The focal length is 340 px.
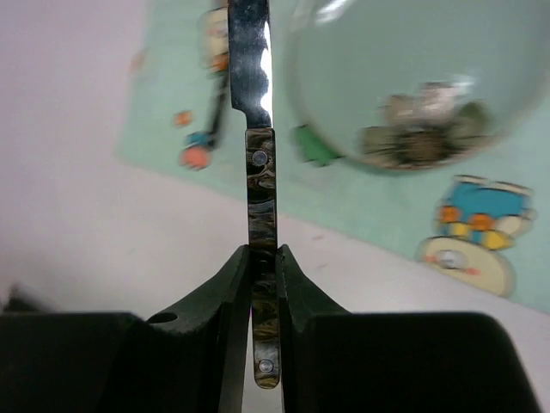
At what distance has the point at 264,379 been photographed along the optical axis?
0.143m

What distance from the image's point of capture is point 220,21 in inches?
13.13

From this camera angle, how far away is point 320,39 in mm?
302

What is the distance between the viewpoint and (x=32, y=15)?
0.415 metres

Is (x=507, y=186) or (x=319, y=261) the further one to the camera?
(x=319, y=261)

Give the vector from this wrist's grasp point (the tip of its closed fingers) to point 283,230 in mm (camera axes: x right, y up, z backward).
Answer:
(11, -1, -179)

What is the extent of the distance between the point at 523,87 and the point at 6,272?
617mm

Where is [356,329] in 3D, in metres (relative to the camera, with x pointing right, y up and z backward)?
(0.008, -0.012, -0.033)

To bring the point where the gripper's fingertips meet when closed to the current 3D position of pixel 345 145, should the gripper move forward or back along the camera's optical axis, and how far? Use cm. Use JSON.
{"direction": "forward", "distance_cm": 14.7}

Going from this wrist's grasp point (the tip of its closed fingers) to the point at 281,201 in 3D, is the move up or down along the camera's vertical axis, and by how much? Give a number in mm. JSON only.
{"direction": "up", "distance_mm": 26}

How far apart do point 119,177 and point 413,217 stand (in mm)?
314

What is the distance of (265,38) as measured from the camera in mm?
131

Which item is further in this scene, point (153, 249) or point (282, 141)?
point (153, 249)

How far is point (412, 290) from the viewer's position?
0.965 feet

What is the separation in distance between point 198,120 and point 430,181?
23.0cm

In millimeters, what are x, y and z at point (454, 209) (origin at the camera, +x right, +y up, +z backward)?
(147, 0, -280)

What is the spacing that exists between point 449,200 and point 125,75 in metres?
0.354

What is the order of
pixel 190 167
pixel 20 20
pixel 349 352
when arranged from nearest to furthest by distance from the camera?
1. pixel 349 352
2. pixel 190 167
3. pixel 20 20

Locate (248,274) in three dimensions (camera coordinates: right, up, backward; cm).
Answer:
(-1.0, -2.4, -12.5)

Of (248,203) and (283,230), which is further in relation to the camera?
(283,230)

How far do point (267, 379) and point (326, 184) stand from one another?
0.655 feet

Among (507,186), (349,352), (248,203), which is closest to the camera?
(349,352)

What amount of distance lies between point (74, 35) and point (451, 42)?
1.330ft

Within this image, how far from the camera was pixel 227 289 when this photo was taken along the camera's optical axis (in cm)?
9.5

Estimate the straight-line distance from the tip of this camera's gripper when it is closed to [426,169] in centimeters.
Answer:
18.2

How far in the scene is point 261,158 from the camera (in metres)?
0.136

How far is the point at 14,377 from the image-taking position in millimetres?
30
